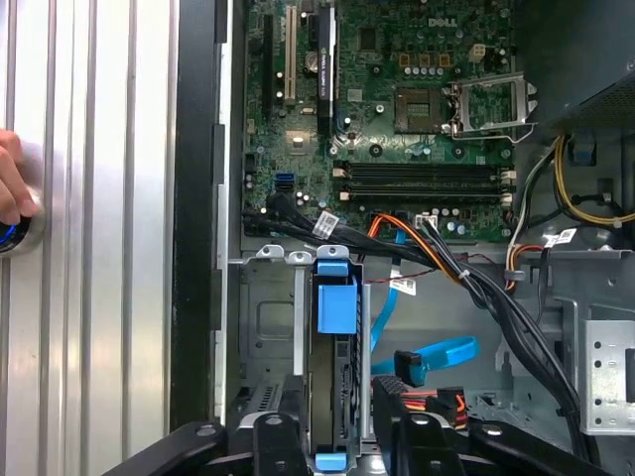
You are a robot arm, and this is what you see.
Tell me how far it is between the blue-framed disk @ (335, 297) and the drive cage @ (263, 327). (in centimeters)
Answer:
17 cm
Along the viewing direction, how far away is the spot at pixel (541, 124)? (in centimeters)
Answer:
32 cm
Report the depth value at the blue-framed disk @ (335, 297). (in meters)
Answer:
0.21 m
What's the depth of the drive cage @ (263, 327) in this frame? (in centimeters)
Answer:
37 cm
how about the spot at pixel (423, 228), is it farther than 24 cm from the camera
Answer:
yes
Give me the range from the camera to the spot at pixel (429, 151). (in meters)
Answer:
0.35 m
